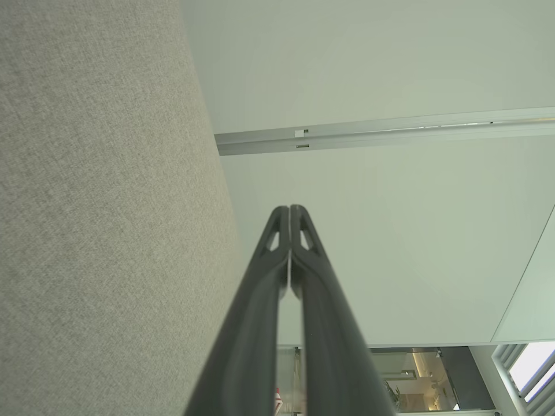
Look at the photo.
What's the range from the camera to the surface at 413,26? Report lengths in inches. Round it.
23
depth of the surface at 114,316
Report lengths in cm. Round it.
20
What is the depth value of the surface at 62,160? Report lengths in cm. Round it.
16
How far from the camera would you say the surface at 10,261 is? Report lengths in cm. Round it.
13
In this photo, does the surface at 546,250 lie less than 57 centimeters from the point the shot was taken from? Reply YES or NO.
NO
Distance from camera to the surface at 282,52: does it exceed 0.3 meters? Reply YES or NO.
YES
